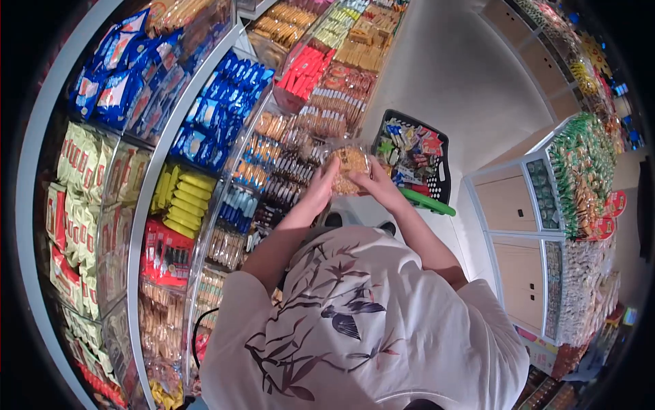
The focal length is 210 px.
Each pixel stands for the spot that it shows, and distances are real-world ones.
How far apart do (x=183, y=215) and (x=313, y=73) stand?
0.656 meters

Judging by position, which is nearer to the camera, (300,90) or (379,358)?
(379,358)

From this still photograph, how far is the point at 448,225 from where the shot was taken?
5.061 ft

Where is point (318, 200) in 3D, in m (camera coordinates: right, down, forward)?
(-0.036, -0.018, 0.444)

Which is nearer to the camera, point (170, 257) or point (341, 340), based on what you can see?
point (341, 340)

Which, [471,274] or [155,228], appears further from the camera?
[471,274]

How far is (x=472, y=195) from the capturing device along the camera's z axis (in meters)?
1.427

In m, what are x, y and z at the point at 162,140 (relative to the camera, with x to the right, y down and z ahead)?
(-0.309, -0.122, 0.265)

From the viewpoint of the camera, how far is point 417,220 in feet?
1.263

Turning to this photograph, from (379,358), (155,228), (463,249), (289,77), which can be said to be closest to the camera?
(379,358)

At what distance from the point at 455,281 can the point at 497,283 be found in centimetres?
187.5

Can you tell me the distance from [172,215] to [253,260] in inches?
8.41

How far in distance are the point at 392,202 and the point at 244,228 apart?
20.88 inches

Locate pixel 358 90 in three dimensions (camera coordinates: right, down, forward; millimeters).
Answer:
(110, -565, 887)

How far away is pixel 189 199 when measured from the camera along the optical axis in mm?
364

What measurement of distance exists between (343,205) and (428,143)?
722 millimetres

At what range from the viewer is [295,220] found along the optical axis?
1.395 ft

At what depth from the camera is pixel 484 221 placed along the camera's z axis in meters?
1.451

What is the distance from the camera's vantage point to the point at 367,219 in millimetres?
1448

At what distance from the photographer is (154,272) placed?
13.69 inches

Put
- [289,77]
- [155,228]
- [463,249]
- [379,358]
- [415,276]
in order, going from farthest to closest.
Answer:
[463,249], [289,77], [155,228], [415,276], [379,358]

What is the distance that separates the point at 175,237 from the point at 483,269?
82.94 inches

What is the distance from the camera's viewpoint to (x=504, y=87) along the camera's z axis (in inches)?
51.93
